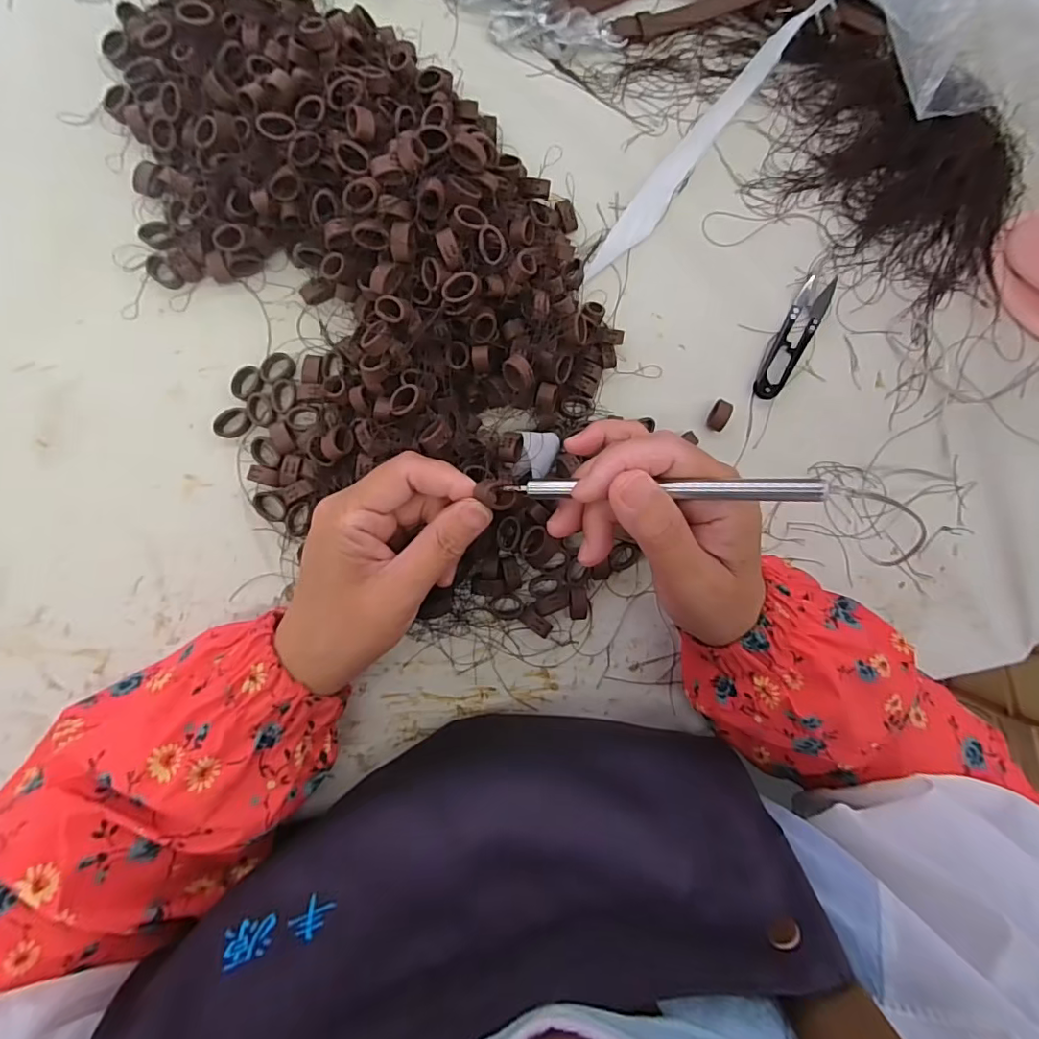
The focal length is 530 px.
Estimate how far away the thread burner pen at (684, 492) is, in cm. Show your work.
Edge pixels: (503, 490), (827, 490)
Physical span across the line of sight ≈ 13.9 cm
Span in the image = 827 - 503 = 324 px
Distance from the camera = focal length · physical span / span in the image = 530 · 13.9 / 324 = 22.7 cm
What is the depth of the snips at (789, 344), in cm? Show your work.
Edge pixels: (822, 278), (757, 398)
Physical span across the line of sight ≈ 9.8 cm
Span in the image = √((822 - 757)² + (398 - 278)²) = 136 px
Distance from the camera = focal length · physical span / span in the image = 530 · 9.8 / 136 = 38.2 cm
